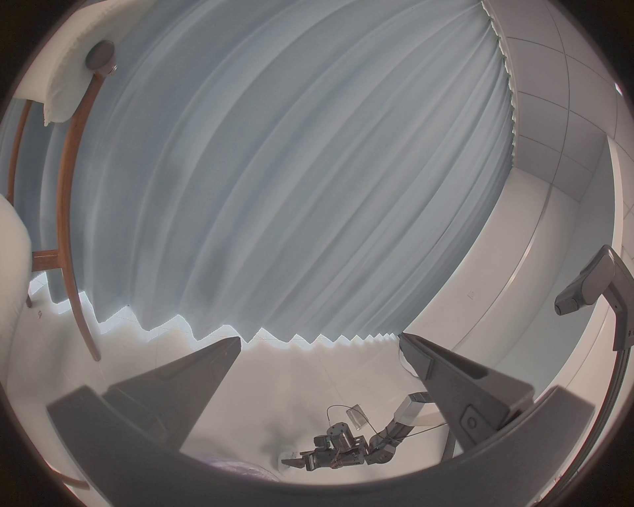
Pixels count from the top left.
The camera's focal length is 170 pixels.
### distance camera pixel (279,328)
~73.0 centimetres.

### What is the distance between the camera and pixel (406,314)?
~142.6 centimetres.

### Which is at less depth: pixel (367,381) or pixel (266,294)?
Pixel (266,294).

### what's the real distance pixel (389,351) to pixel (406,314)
~38.2 centimetres.

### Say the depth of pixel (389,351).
~139.9 centimetres.

